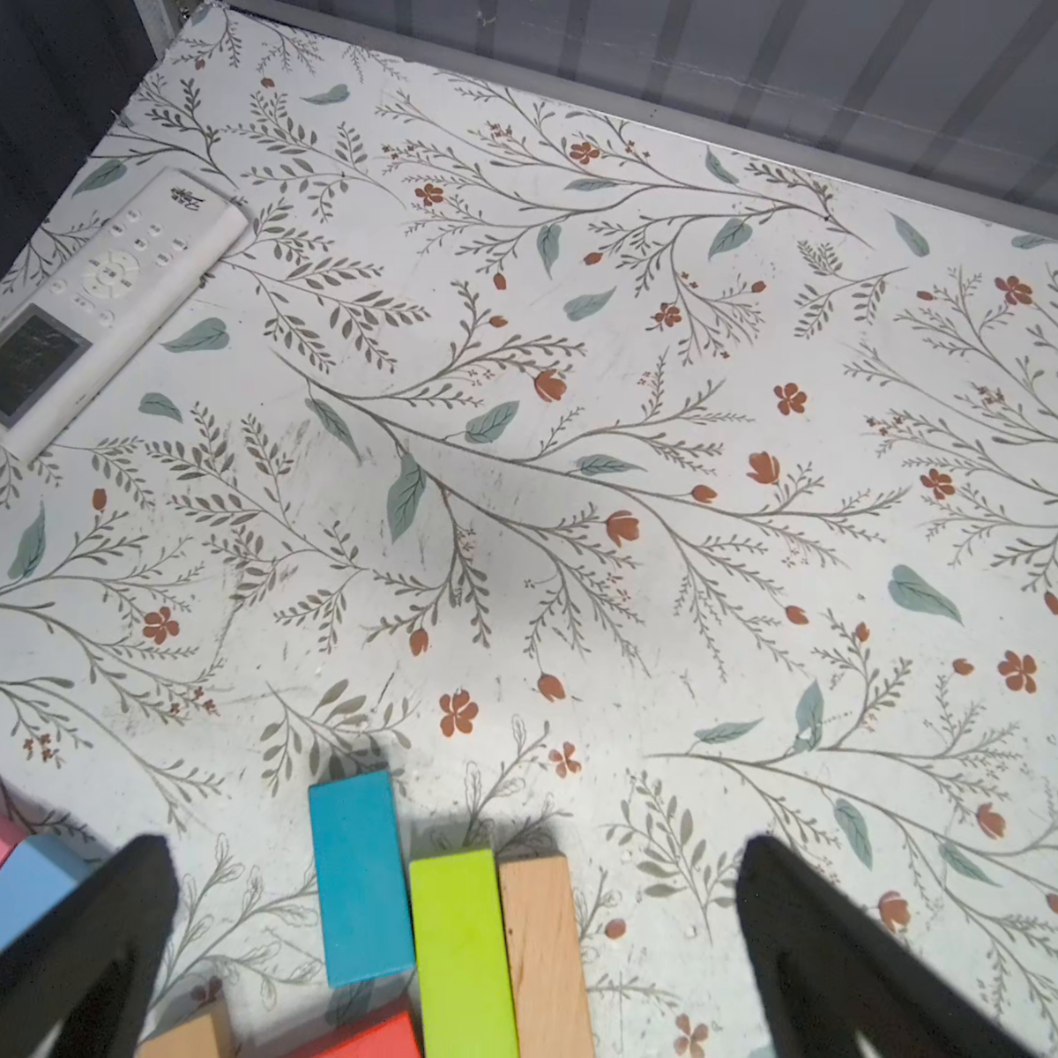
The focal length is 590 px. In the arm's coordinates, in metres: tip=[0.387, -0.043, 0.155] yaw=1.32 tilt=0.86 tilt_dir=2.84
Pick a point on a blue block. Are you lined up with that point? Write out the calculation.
Blue block: at (356, 835)
Where the gripper would land if lowered vertically: (435, 818)
Offset right in the image ≈ -0.028 m
Offset up in the image ≈ -0.004 m
Image right, in the arm's axes = (cos(yaw), sin(yaw)) = (cos(1.32), sin(1.32)) = (0.248, 0.969)
Image up, in the arm's axes = (-sin(yaw), cos(yaw)) = (-0.969, 0.248)
Move = offset right · image right + offset up · image up = -0.028 · (0.248, 0.969) + (-0.004) · (-0.969, 0.248) = (-0.003, -0.028) m
Goal = tip + move = (0.387, -0.043) + (-0.003, -0.028) = (0.384, -0.071) m
Length of the move = √((-0.003)² + (-0.028)²) = 0.028 m
Lined up (within 0.02 m)? 0.028 ≥ 0.02, so no
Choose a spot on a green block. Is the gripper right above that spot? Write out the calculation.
Green block: at (462, 972)
Where the gripper would land if lowered vertically: (435, 818)
Offset right in the image ≈ 0.009 m
Offset up in the image ≈ -0.043 m
Image right, in the arm's axes = (cos(yaw), sin(yaw)) = (cos(1.32), sin(1.32)) = (0.248, 0.969)
Image up, in the arm's axes = (-sin(yaw), cos(yaw)) = (-0.969, 0.248)
Move = offset right · image right + offset up · image up = 0.009 · (0.248, 0.969) + (-0.043) · (-0.969, 0.248) = (0.044, -0.002) m
Goal = tip + move = (0.387, -0.043) + (0.044, -0.002) = (0.431, -0.045) m
Length of the move = √(0.044² + (-0.002)²) = 0.044 m
Lined up (within 0.02 m)? 0.044 ≥ 0.02, so no
